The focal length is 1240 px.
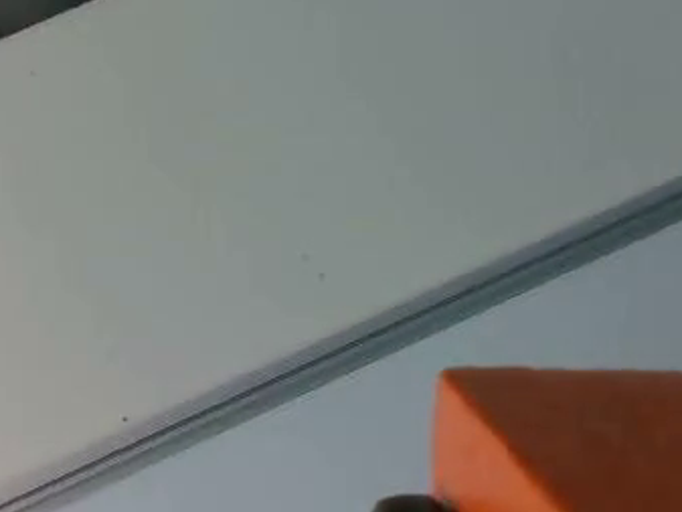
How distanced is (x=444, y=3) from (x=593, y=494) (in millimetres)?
495

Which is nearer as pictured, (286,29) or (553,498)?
(553,498)

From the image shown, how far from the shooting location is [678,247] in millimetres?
522

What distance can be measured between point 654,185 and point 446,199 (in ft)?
0.285

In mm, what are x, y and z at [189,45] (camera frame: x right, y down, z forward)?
(-69, -96, 561)

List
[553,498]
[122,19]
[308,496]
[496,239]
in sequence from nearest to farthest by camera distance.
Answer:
[553,498] → [308,496] → [496,239] → [122,19]

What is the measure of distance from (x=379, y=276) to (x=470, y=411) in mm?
398

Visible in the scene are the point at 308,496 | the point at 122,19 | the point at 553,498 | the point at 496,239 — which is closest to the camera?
the point at 553,498

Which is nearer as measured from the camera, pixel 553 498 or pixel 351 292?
pixel 553 498

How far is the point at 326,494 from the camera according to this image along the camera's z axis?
480 millimetres

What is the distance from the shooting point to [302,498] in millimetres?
479

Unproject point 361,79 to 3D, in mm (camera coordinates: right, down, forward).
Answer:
(9, -79, 555)

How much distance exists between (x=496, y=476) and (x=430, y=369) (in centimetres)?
39.4

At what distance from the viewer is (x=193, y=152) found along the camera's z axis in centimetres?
54.0

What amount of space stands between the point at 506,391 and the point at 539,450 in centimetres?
2.1

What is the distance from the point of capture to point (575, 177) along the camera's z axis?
537 millimetres

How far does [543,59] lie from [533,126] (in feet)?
0.112

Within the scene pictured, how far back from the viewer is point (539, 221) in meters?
0.528

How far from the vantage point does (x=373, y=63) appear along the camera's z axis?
1.830 ft

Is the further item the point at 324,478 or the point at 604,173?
the point at 604,173

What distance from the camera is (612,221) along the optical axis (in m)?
0.527

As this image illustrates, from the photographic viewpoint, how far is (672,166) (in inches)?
21.18

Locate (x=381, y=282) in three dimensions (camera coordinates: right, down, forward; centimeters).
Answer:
(1.7, 1.1, 51.6)
